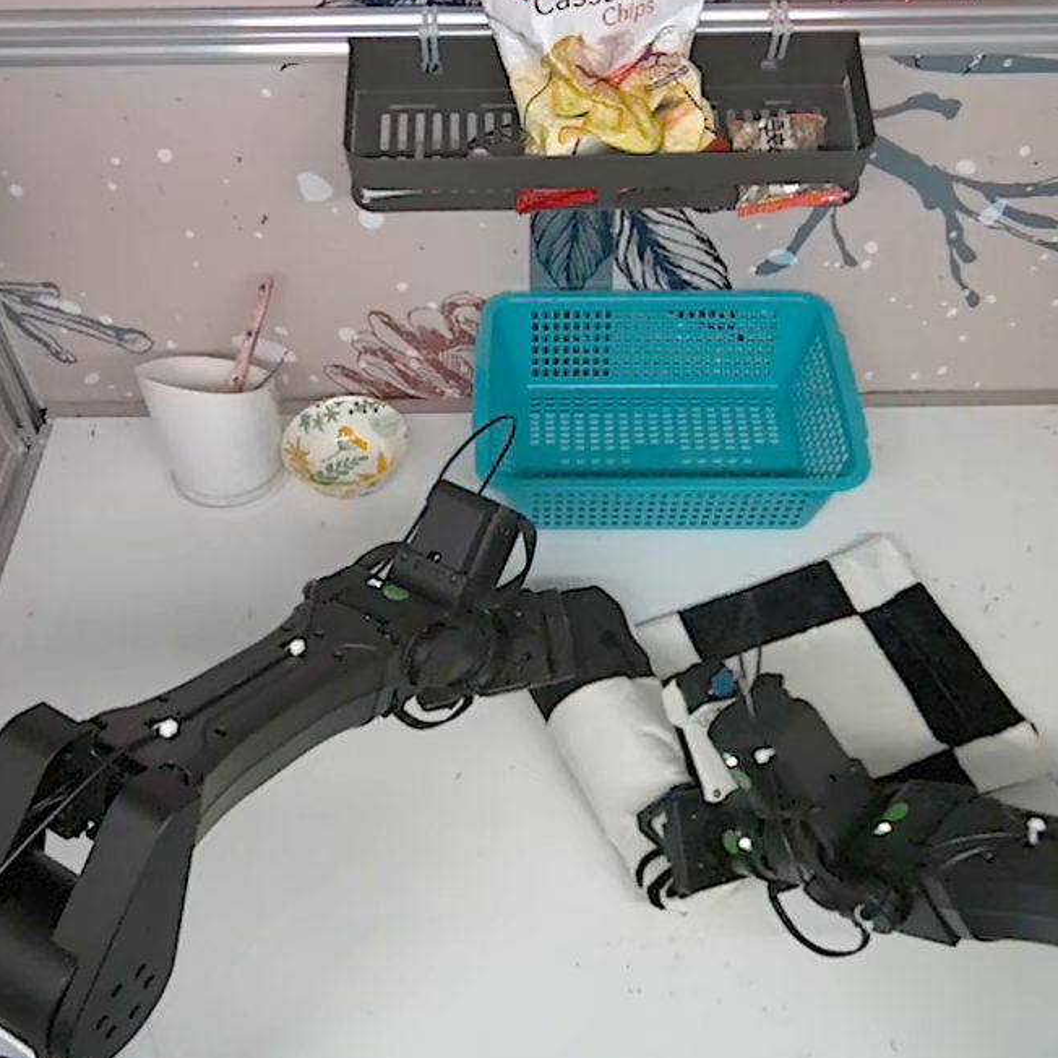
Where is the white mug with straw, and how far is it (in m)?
(215, 412), 1.062 m
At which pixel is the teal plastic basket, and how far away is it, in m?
(645, 411), 1.232 m
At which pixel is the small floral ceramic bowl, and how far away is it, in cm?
(346, 448), 119.0 cm
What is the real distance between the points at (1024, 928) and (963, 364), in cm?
78.7
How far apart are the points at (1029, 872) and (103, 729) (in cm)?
44.2
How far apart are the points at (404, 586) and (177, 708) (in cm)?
21.5
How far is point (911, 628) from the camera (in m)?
1.025
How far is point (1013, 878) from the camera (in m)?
0.581
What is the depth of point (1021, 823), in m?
0.607
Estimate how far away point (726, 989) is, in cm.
85.7
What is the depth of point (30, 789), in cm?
48.8
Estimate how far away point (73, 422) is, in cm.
125.2
